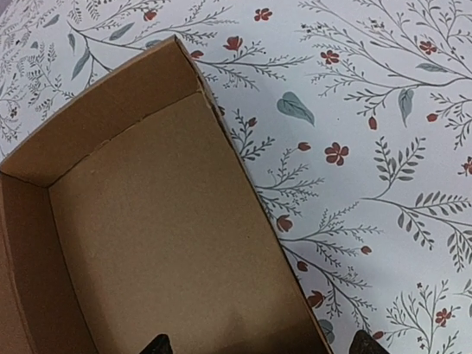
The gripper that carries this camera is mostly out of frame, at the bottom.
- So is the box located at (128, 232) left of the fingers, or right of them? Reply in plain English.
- Horizontally, the box located at (128, 232) is offset from the gripper to the left.
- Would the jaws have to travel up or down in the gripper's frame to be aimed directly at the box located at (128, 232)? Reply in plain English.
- For pointing at the box located at (128, 232), the required vertical shift in the gripper's own frame is down.
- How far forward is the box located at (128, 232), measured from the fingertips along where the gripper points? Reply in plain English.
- Along where the gripper points, the separation between its tips and the box located at (128, 232) is 11.9 cm.
